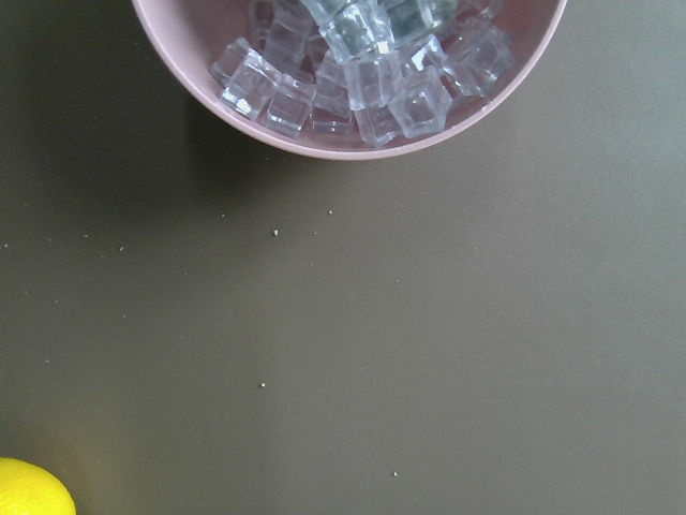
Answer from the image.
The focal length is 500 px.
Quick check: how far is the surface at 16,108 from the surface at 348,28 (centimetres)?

22.3 cm.

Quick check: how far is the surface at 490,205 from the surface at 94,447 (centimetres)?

30.4 cm.

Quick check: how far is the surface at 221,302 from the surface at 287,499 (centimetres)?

14.0 cm.

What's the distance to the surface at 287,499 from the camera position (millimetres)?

331 mm.

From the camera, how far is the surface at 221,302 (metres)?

0.321 m.

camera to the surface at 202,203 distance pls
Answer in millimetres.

316 mm.

